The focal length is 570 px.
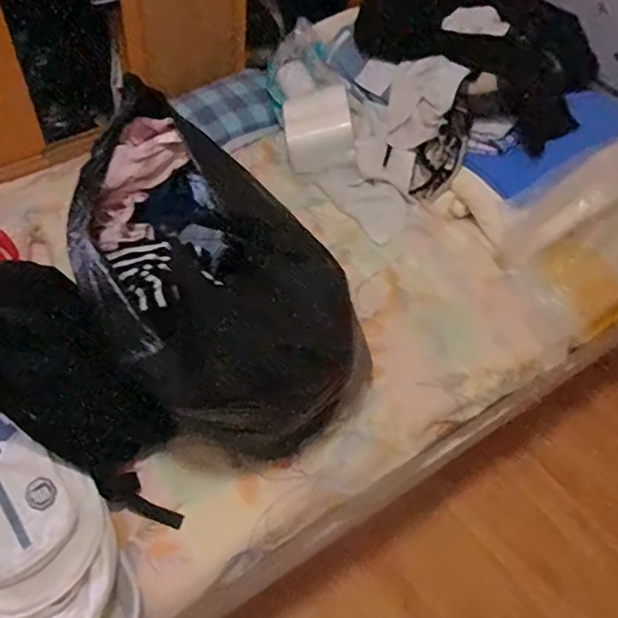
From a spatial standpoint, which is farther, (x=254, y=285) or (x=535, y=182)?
(x=535, y=182)

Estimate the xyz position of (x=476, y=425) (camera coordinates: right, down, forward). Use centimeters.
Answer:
(35.1, 24.9, 127.6)

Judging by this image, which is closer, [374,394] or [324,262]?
[324,262]

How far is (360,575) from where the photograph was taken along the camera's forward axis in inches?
68.20

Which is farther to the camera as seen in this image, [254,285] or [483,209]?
[483,209]

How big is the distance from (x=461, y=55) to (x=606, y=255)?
591 mm

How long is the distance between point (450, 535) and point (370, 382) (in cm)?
79.6

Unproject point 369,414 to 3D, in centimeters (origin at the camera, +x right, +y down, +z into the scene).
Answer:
(11.6, 21.0, 115.6)

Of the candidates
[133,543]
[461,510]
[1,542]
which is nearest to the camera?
[1,542]

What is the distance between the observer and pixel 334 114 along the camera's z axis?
1.449m

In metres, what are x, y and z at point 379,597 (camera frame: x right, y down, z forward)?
(0.200, 0.844, 1.703)

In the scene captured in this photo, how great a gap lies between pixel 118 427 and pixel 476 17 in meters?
1.267

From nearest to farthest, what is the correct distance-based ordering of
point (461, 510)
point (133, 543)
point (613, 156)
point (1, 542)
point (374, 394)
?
point (1, 542), point (133, 543), point (374, 394), point (613, 156), point (461, 510)

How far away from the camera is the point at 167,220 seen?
3.116 feet

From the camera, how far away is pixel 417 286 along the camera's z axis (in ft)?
4.542

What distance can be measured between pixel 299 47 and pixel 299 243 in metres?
0.879

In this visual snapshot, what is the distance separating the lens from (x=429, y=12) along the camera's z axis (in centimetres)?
153.0

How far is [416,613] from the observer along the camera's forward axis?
1.655m

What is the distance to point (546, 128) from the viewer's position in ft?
4.553

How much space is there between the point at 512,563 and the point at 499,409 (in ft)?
1.893

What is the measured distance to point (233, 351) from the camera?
100.7cm

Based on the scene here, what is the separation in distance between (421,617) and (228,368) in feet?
3.570

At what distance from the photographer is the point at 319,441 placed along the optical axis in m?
1.093
